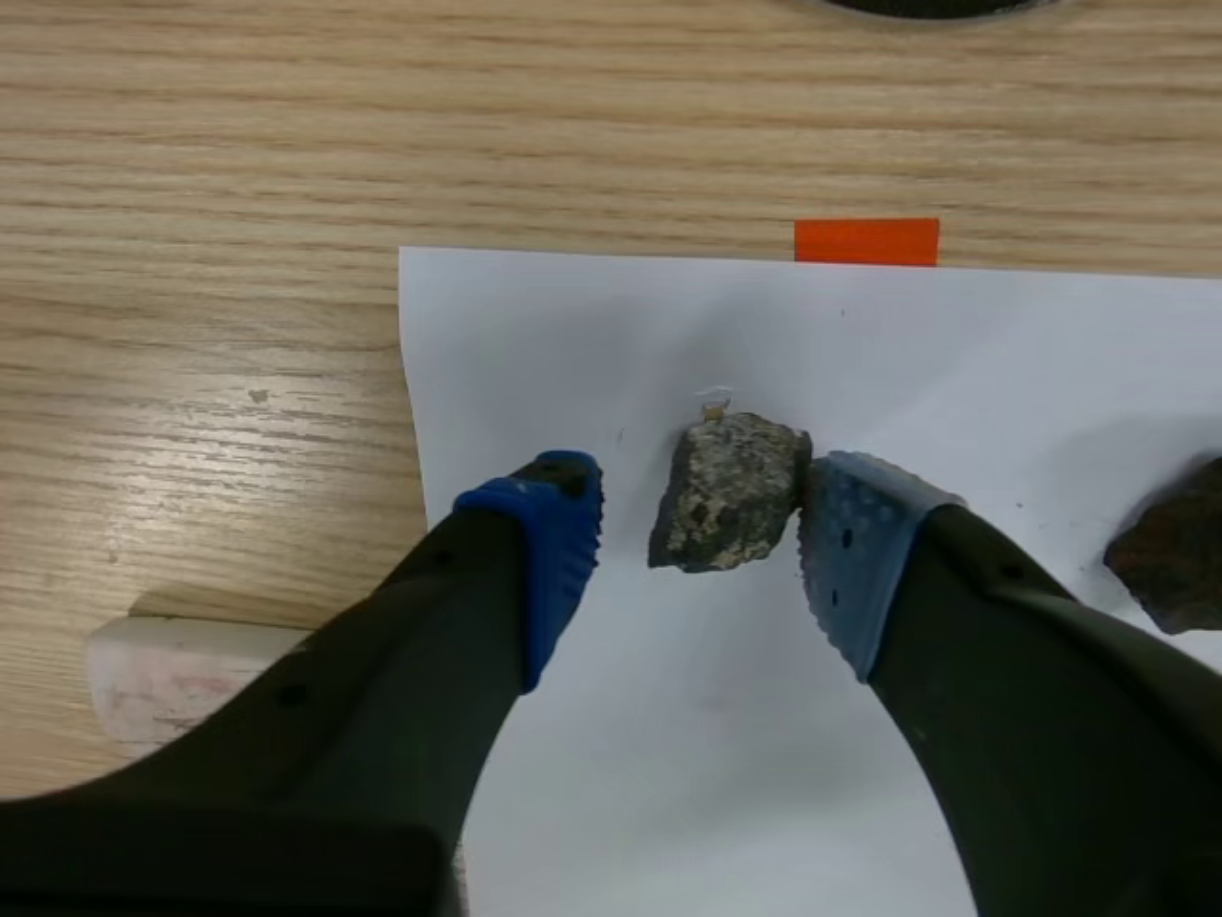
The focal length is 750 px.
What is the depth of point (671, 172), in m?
0.108
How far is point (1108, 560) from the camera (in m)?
0.123
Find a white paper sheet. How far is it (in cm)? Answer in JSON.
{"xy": [697, 763], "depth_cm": 15.9}
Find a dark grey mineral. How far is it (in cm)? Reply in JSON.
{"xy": [739, 467], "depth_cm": 11.6}
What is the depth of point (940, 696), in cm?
9.9
